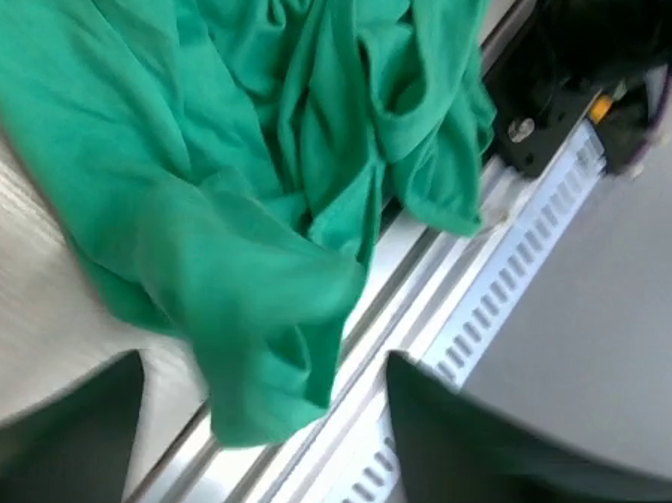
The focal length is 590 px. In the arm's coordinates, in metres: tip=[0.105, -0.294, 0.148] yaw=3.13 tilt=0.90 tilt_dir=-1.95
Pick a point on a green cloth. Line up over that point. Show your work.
Green cloth: pixel (213, 95)
Spot straight below the gripper: (150, 317)
Error right in the picture ~ 0.027 m
Error up in the picture ~ 0.099 m
Picture right, in the arm's axes = (cos(yaw), sin(yaw)) = (cos(3.13), sin(3.13)) = (-1.000, 0.012)
Picture up, in the arm's axes = (-sin(yaw), cos(yaw)) = (-0.012, -1.000)
Move = error right * picture right + error up * picture up = 0.027 * (-1.000, 0.012) + 0.099 * (-0.012, -1.000) = (-0.028, -0.099) m
Target = tip + move = (0.105, -0.294) + (-0.028, -0.099) = (0.077, -0.393) m
Distance to move = sqrt((-0.028)**2 + (-0.099)**2) = 0.103 m
Already lined up (within 0.02 m)? 0.103 >= 0.02, so no
